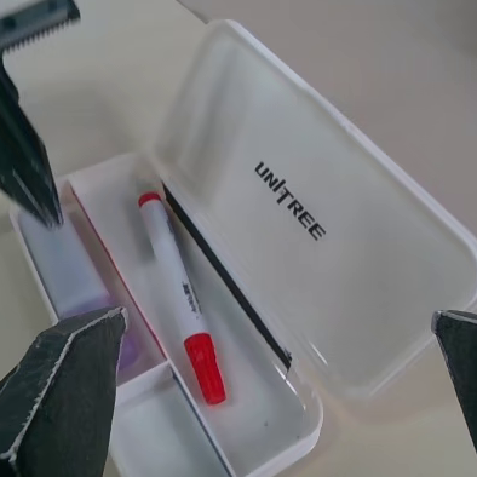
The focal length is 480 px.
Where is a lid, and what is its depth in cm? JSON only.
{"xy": [338, 247], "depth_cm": 20.9}
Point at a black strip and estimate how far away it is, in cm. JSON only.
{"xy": [281, 352], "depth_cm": 22.3}
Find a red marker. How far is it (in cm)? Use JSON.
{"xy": [197, 340], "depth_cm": 22.2}
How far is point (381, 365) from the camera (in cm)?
19.5
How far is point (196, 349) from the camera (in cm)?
22.0
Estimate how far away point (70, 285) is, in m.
0.234
